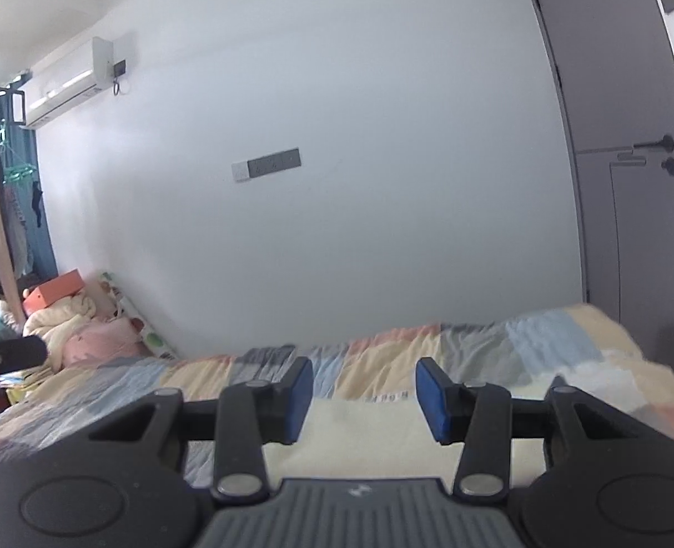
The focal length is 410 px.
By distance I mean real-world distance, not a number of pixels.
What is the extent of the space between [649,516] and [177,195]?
7.082ft

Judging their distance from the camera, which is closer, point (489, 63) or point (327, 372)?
point (327, 372)

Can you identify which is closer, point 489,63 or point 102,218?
point 489,63

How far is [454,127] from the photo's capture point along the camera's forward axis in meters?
1.623

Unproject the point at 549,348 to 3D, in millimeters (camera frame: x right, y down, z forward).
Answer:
(385, 138, 673)

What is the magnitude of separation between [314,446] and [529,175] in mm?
1517

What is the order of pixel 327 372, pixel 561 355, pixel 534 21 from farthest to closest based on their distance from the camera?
1. pixel 534 21
2. pixel 327 372
3. pixel 561 355

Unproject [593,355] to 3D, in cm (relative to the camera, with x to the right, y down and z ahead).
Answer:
(43.6, 14.2, 59.6)

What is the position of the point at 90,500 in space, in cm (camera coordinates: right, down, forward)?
(-3.8, 3.4, 4.7)

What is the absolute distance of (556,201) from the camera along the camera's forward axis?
1607mm

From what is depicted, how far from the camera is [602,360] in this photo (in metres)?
0.573

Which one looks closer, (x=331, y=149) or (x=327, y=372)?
(x=327, y=372)

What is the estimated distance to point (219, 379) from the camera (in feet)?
3.024

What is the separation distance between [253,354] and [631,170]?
1342 millimetres

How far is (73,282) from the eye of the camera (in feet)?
6.864

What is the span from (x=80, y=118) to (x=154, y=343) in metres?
1.412

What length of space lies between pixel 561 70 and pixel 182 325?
2281mm

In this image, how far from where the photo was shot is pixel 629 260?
1240 millimetres

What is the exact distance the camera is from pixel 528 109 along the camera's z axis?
5.026 ft

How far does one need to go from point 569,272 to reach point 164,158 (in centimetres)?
205.3

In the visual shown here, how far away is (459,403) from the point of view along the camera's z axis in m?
0.094

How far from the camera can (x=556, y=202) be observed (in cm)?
160.6

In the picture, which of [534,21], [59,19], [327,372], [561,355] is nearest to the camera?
[561,355]
